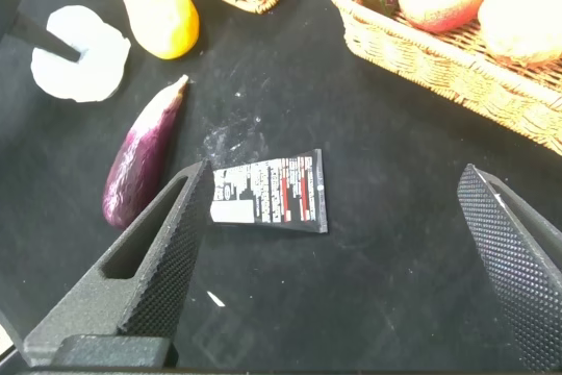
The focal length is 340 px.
Question: how big is the purple eggplant @ (131,185) lengthwise
Answer: 145 mm.

